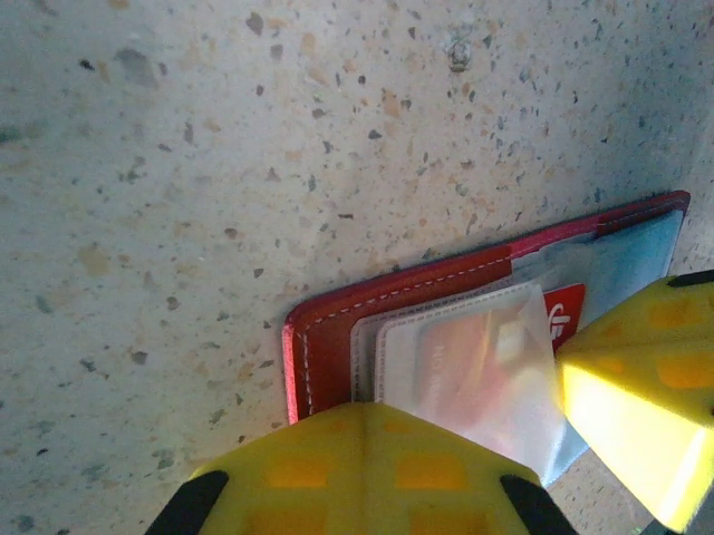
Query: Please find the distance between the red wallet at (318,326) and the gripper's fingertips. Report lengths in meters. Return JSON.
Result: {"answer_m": 0.028}
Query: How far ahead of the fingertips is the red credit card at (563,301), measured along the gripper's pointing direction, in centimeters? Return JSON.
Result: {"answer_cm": 3.3}
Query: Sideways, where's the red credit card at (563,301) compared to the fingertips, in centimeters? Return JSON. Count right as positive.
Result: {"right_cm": 5.4}
